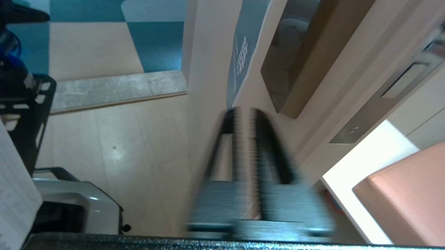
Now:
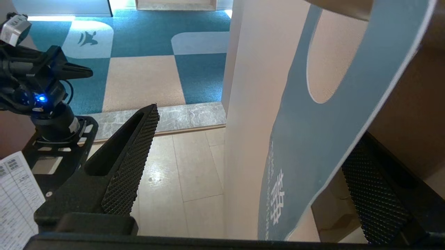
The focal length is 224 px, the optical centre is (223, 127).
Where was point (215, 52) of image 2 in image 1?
[171, 20]
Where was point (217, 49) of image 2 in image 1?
[173, 17]
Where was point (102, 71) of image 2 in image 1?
[41, 37]
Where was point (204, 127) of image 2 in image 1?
[165, 94]
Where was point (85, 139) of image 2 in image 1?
[43, 96]
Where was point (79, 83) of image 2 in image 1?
hidden
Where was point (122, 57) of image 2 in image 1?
[64, 22]
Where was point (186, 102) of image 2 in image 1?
[144, 70]
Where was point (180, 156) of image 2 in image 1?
[143, 123]
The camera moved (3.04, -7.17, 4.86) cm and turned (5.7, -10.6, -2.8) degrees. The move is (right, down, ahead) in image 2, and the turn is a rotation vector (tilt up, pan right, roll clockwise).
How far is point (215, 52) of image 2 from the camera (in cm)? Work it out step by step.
Match in image 1: (171, 20)
Lens distortion: small
Corrected for the turn = (171, 20) rotated by (-5.7, 10.6, 2.8) degrees = (219, 47)
Shift in y = 47 - 52 = -5 px, too small to triangulate
Depth ≈ 214.0 cm
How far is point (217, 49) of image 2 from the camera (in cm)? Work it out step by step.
Match in image 1: (173, 17)
Lens distortion: small
Corrected for the turn = (173, 17) rotated by (-5.7, 10.6, 2.8) degrees = (221, 44)
Shift in y = 44 - 49 = -5 px, too small to triangulate
Depth ≈ 217.8 cm
